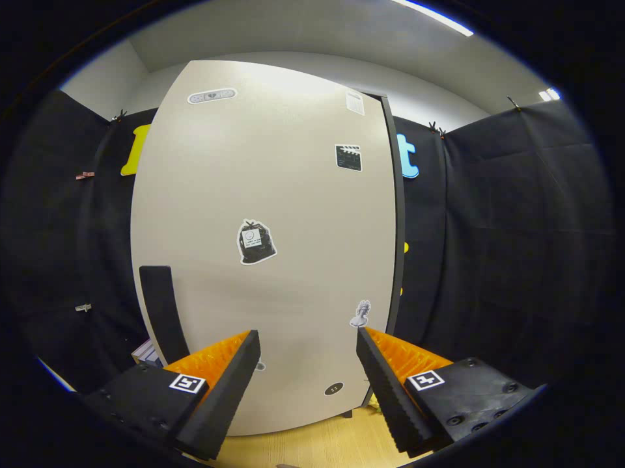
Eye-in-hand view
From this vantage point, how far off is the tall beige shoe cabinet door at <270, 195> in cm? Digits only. 22.5
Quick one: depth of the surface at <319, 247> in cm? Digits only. 25.3
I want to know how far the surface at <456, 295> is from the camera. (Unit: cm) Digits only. 87.0
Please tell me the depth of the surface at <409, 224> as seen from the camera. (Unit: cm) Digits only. 89.9
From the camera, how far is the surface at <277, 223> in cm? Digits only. 22.9
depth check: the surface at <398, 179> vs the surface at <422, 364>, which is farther surface at <398, 179>
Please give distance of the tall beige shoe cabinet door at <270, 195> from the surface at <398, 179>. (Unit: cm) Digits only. 22.1
